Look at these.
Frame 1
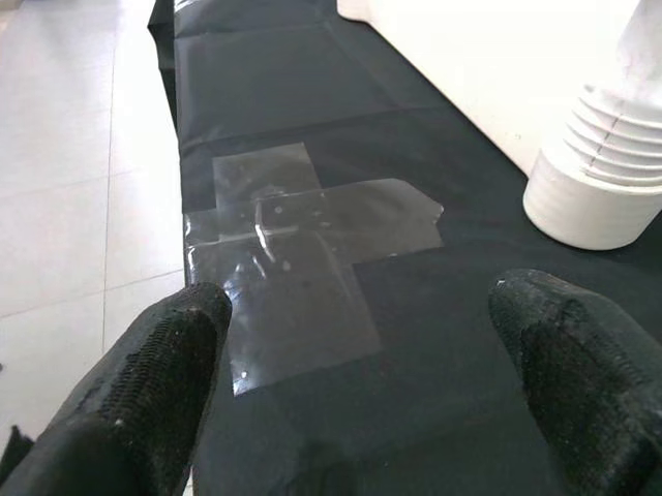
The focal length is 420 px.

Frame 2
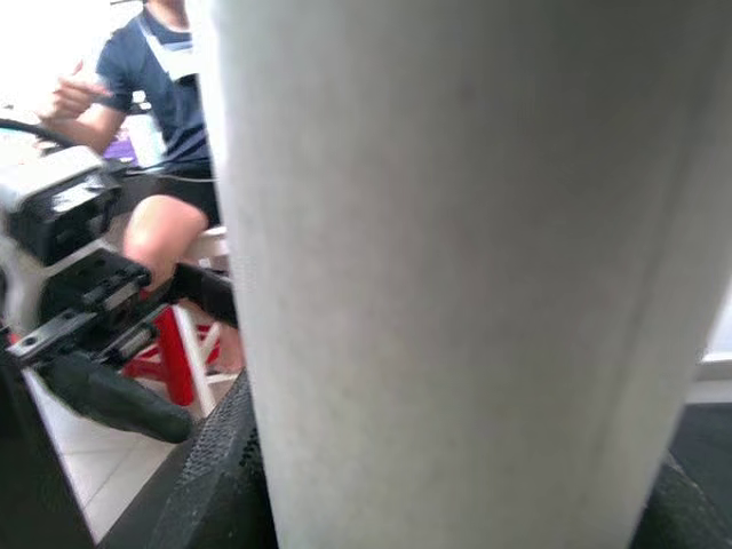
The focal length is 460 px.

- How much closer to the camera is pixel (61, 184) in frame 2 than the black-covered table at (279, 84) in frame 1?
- 16.0 cm
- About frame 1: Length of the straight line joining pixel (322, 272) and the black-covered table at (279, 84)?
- 22.9 cm
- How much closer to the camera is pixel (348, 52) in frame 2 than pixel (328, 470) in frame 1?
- 11.7 cm
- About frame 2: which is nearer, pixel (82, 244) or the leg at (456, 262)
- the leg at (456, 262)
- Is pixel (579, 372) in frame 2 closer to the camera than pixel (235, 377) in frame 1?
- yes
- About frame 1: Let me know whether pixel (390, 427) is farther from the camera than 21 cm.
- no
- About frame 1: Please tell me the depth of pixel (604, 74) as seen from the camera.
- 18.1 cm
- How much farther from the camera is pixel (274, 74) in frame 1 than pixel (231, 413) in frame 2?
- 32.3 cm
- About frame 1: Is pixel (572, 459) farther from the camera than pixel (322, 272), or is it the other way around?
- pixel (322, 272)
